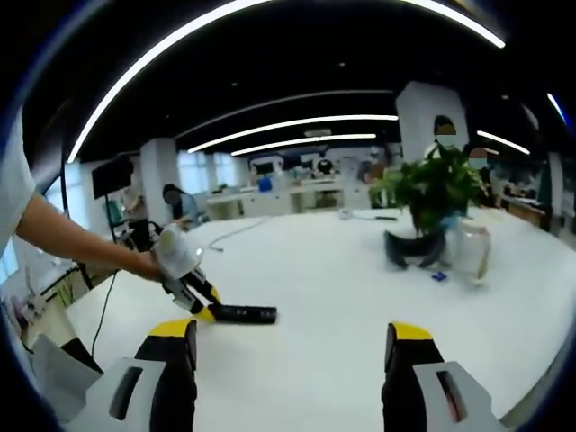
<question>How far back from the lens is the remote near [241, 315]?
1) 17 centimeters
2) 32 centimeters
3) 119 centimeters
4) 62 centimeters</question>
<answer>2</answer>
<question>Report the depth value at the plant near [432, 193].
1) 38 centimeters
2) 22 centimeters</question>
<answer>1</answer>
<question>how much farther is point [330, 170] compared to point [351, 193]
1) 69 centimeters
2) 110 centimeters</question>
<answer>2</answer>
